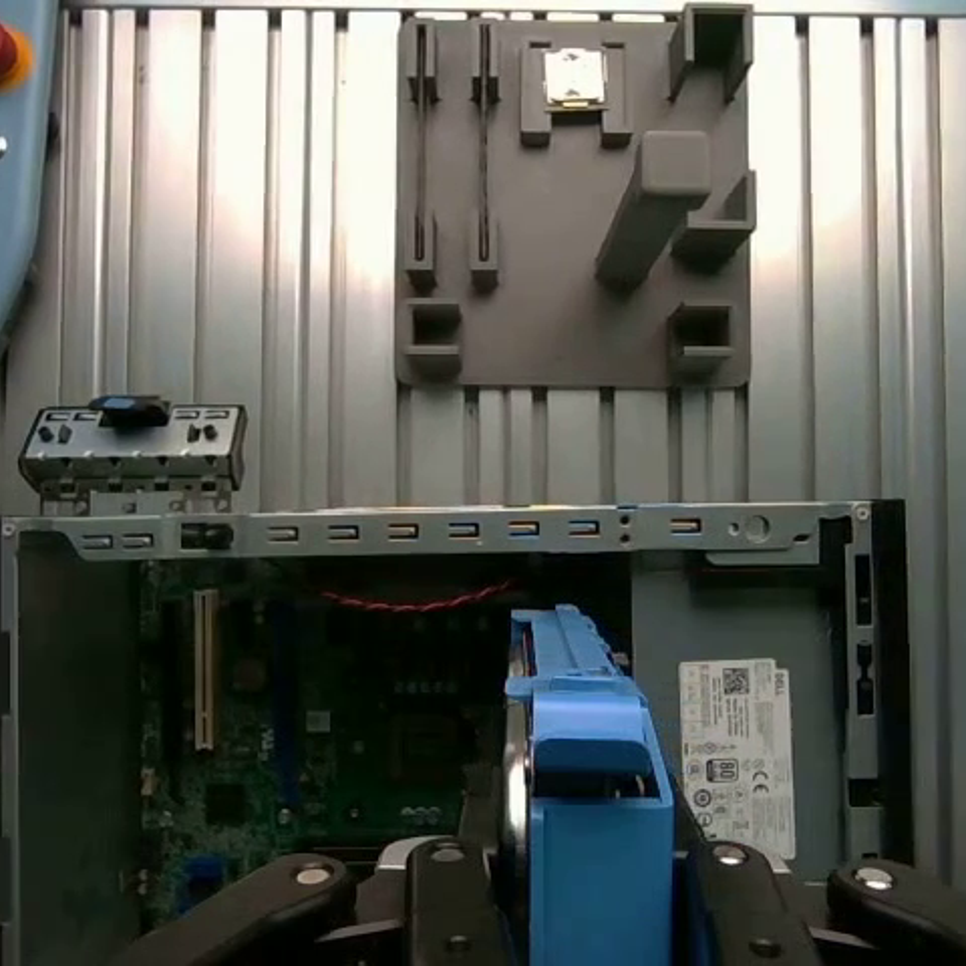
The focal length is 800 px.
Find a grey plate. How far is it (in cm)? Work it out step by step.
Position in the image: (568, 242)
Edges: (397, 198), (755, 198)
Span in the image = 755 - 397 = 358 px
Physical span: about 20.3 cm
Distance from the camera = focal length * physical span / span in the image = 800 * 20.3 / 358 = 45.4 cm
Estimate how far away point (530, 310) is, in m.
0.46
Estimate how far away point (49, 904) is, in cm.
32.0
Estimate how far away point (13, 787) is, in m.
0.29
